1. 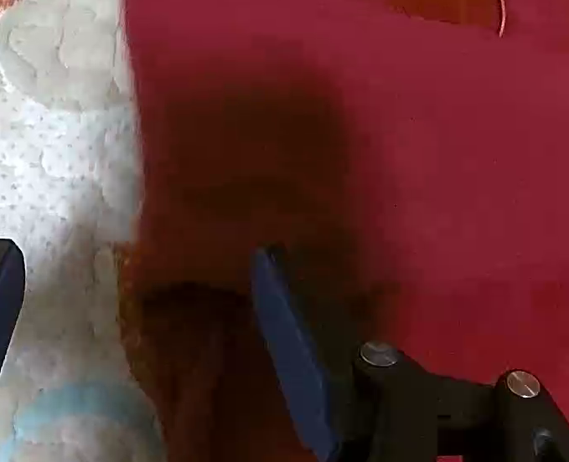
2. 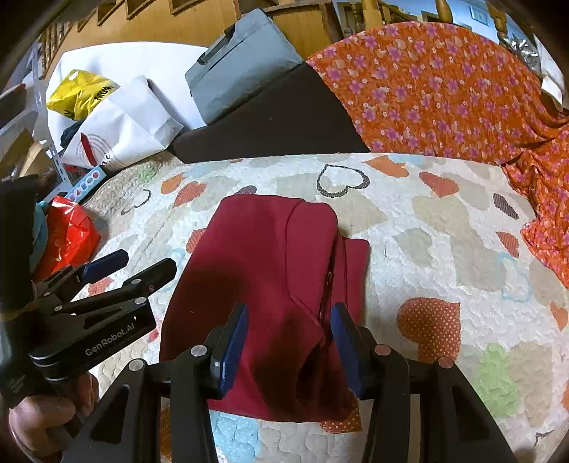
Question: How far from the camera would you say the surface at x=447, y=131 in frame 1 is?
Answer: Looks like 207 mm.

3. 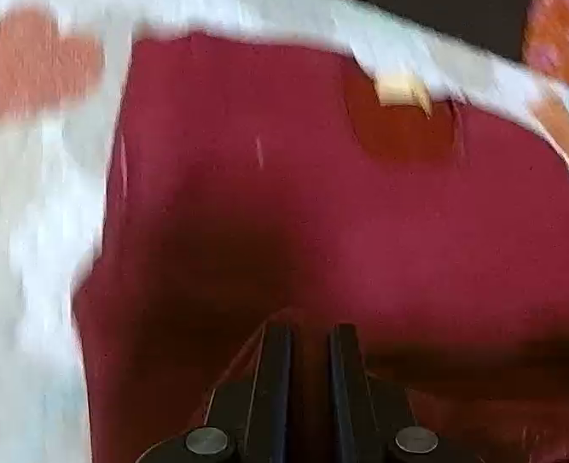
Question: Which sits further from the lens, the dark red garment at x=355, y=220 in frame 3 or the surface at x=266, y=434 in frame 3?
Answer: The farther one is the dark red garment at x=355, y=220 in frame 3.

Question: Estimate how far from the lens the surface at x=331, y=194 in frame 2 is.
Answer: I'd say 377 mm.

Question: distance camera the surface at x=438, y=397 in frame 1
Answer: Close to 87 mm.

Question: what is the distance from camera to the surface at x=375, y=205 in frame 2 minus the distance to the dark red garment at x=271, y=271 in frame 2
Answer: The surface at x=375, y=205 in frame 2 is 130 mm farther back.

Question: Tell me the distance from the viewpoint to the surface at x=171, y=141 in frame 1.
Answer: Roughly 176 mm.

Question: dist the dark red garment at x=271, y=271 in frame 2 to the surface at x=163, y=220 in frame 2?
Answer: ~356 mm

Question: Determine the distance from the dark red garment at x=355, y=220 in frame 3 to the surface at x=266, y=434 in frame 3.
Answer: approx 225 mm

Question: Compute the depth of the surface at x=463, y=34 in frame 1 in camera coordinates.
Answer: Its depth is about 232 mm.

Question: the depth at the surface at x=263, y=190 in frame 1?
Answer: 179 mm from the camera.

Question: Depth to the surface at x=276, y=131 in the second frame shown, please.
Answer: Close to 524 mm.

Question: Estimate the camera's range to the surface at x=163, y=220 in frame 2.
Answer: About 434 mm from the camera.

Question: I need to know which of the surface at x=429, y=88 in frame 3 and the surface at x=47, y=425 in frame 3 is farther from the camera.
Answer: I think the surface at x=429, y=88 in frame 3.

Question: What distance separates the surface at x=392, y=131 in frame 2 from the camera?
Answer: Somewhere near 436 mm.

